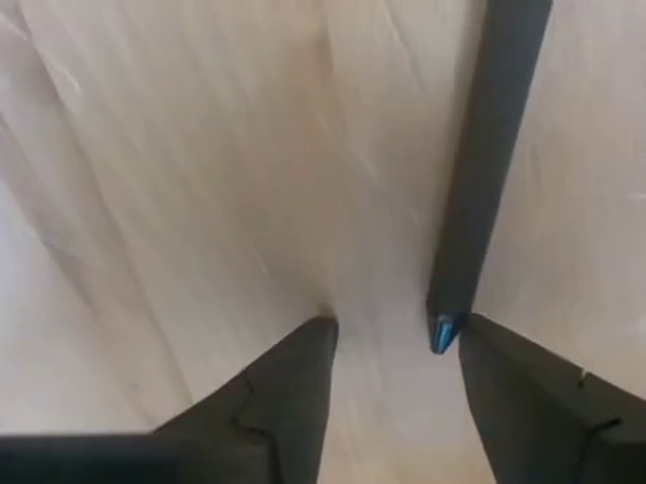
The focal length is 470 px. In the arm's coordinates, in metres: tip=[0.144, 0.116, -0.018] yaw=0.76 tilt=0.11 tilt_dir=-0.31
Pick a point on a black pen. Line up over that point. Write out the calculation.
Black pen: at (486, 159)
Spot straight below the gripper: (404, 338)
Offset right in the image ~ 0.010 m
Offset up in the image ~ 0.046 m
Image right, in the arm's axes = (cos(yaw), sin(yaw)) = (cos(0.76), sin(0.76)) = (0.725, 0.689)
Image up, in the arm's axes = (-sin(yaw), cos(yaw)) = (-0.689, 0.725)
Move = offset right * image right + offset up * image up = 0.010 * (0.725, 0.689) + 0.046 * (-0.689, 0.725) = (-0.024, 0.040) m
Goal = tip + move = (0.144, 0.116) + (-0.024, 0.040) = (0.120, 0.156) m
Length of the move = sqrt((-0.024)**2 + 0.040**2) = 0.047 m
Already lined up (within 0.02 m)? 0.047 >= 0.02, so no
